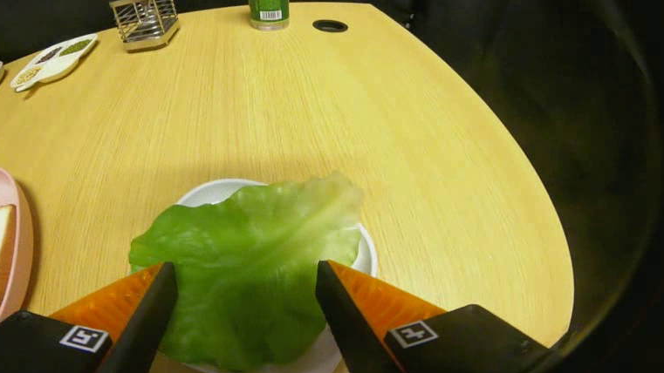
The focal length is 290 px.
Q1. How far away from the viewer does the pale wood-grain table at column 242, row 94 sit?
A1. around 269 mm

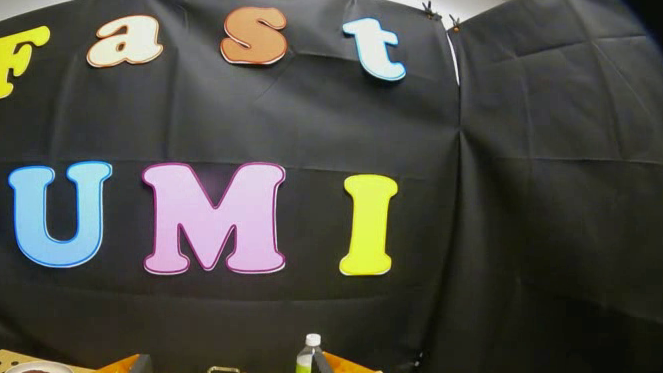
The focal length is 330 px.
Q2. How far away from the viewer does the surface at column 207, row 287 sit?
A2. around 731 mm

